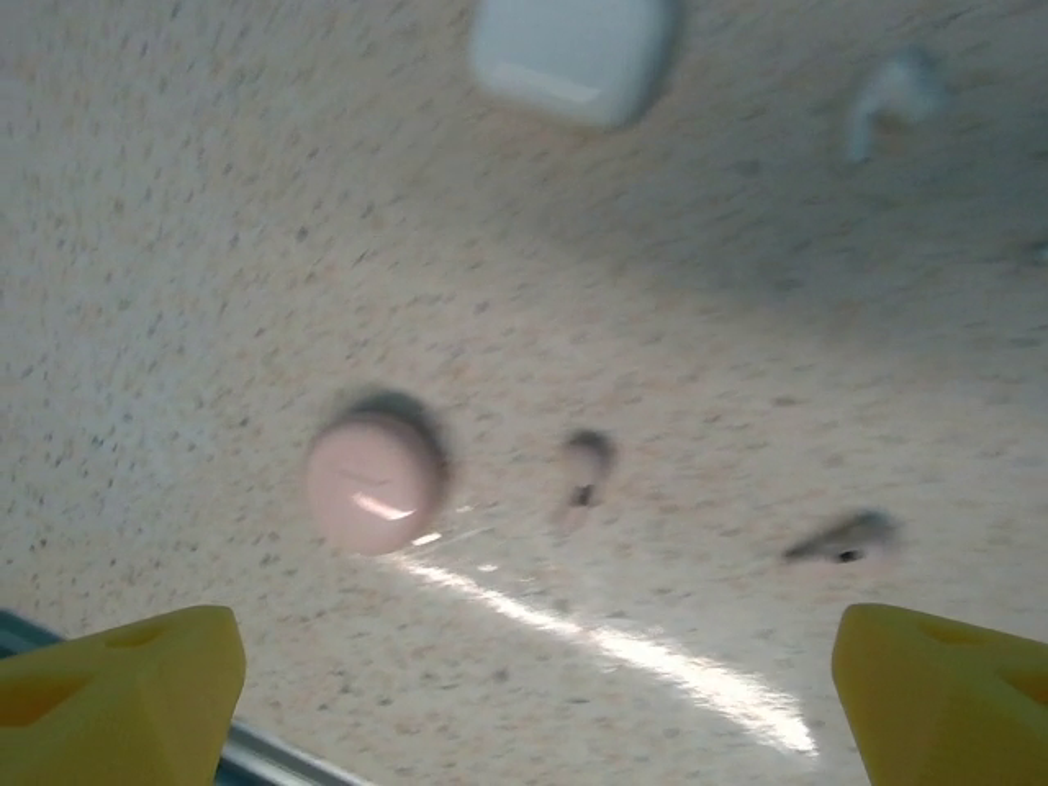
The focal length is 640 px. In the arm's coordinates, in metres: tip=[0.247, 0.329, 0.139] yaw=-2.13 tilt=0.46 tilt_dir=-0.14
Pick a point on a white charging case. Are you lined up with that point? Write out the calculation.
White charging case: at (580, 61)
Where the gripper would land: (607, 485)
Gap right in the picture ≈ -0.005 m
Gap up in the picture ≈ 0.130 m
Picture right, in the arm's axes = (cos(yaw), sin(yaw)) = (cos(-2.13), sin(-2.13)) = (-0.531, -0.848)
Picture up, in the arm's axes = (-sin(yaw), cos(yaw)) = (0.848, -0.531)
Move = gap right × picture right + gap up × picture up = -0.005 × (-0.531, -0.848) + 0.130 × (0.848, -0.531) = (0.113, -0.065) m
New position = tip + move = (0.247, 0.329) + (0.113, -0.065) = (0.360, 0.264) m
Distance to move = √(0.113² + (-0.065)²) = 0.130 m
Lined up (within 0.02 m)? 0.130 ≥ 0.02, so no
